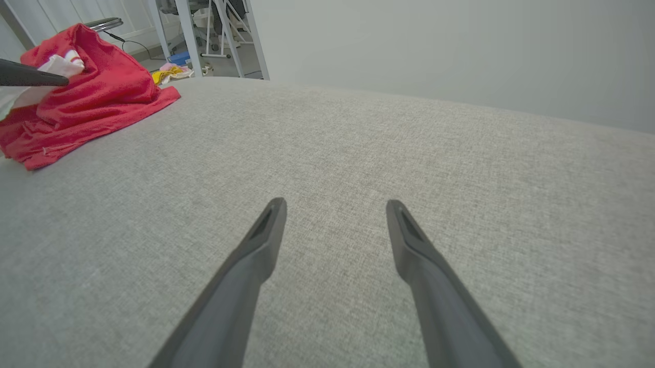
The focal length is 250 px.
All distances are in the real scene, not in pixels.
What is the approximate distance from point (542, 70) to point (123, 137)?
590 mm

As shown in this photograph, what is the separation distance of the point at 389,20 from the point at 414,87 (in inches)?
5.24

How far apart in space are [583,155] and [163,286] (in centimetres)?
28.0

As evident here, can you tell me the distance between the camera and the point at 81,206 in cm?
19.0

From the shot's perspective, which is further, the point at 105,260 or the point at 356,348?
the point at 105,260

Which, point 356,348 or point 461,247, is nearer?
point 356,348

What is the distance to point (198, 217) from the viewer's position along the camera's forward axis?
0.161 meters

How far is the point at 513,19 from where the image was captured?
36.4cm

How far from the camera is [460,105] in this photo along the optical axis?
0.837 feet

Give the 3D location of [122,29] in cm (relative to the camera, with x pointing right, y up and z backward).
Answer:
(-202.0, 151.8, -237.1)

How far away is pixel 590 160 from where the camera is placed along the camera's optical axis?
0.542 feet

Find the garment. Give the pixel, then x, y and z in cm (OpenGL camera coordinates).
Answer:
(92,96), at (-27.6, 10.2, -28.4)

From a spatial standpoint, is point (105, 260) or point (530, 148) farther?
point (530, 148)

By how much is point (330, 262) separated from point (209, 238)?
7.5 centimetres

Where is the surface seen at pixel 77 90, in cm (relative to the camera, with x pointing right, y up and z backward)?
(-29.5, 10.9, -28.1)

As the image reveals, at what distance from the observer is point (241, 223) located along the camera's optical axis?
15.2cm

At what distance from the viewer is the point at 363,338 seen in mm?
99

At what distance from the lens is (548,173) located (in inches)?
6.18
